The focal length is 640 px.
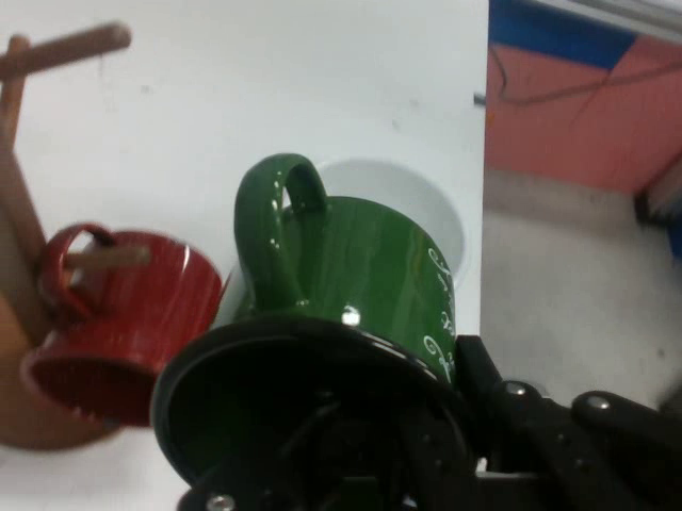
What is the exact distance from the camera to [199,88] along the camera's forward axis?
0.61 meters

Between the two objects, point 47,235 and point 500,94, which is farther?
point 500,94

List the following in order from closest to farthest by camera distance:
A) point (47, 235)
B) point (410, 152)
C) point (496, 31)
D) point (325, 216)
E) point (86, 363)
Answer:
point (325, 216) < point (86, 363) < point (47, 235) < point (410, 152) < point (496, 31)

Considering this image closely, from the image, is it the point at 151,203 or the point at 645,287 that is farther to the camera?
the point at 645,287

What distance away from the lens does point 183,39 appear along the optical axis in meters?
0.64

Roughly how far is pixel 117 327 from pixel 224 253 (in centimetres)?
19.2

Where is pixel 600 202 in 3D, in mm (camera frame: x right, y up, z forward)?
(634, 128, 1593)

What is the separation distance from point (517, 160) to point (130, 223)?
3.718 feet

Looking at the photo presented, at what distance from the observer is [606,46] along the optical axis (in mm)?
1177

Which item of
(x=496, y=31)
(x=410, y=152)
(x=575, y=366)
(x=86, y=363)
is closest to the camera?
(x=86, y=363)

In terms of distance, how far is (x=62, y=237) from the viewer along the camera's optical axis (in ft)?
1.08

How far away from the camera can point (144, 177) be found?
1.801 ft

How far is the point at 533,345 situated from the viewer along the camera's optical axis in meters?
1.35

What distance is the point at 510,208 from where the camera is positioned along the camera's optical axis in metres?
1.52

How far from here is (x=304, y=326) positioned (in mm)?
129

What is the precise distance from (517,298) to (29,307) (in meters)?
1.18

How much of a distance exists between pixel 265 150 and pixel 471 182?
199 mm

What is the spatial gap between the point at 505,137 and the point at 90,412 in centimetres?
119.8

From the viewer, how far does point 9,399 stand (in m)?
0.42

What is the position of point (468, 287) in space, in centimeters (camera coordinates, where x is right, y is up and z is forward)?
(10.8, -2.8, 55.0)

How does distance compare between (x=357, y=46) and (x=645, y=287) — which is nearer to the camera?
(x=357, y=46)

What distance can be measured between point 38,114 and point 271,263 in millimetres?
510

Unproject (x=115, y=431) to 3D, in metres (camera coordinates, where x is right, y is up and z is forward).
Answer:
(-0.150, -0.118, 0.433)
